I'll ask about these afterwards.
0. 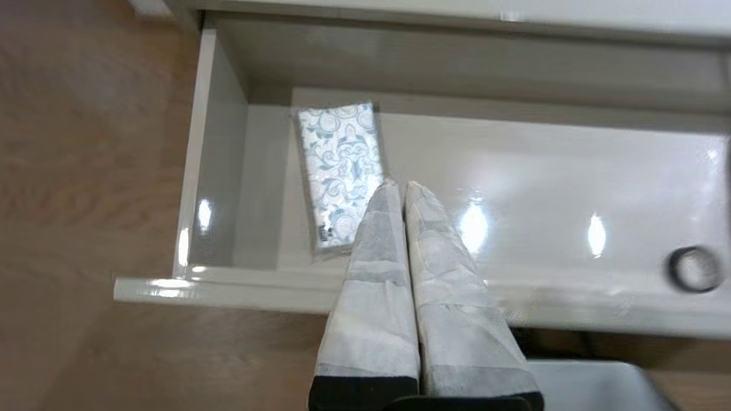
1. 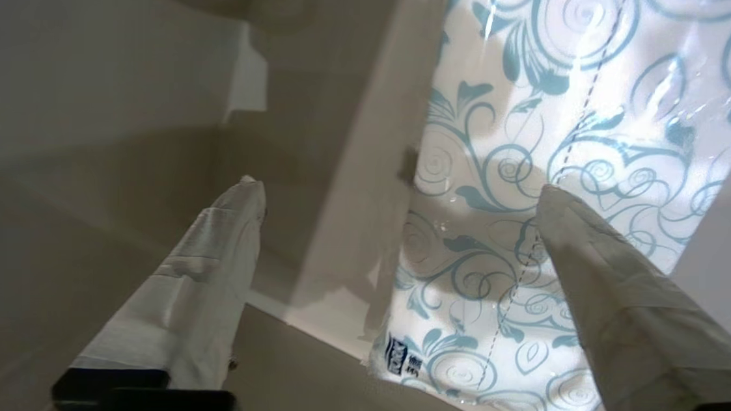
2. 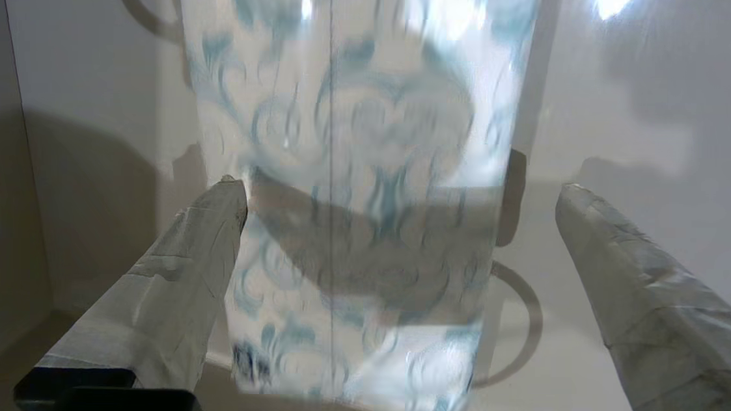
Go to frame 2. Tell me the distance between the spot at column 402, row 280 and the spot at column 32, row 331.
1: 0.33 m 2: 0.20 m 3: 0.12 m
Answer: 2: 0.20 m
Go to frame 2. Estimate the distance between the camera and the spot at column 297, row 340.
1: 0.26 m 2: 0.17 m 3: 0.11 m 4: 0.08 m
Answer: 2: 0.17 m
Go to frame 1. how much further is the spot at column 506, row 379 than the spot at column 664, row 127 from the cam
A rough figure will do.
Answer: 0.04 m.
